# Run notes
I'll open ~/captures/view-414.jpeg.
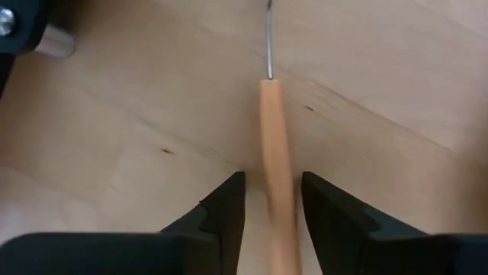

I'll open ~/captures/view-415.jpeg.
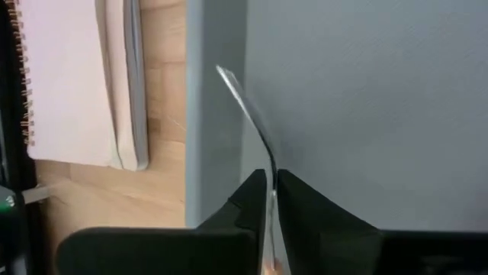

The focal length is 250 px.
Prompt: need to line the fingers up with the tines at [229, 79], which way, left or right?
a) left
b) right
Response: a) left

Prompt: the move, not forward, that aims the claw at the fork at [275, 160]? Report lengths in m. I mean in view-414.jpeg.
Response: 0.001 m right; 0.016 m up

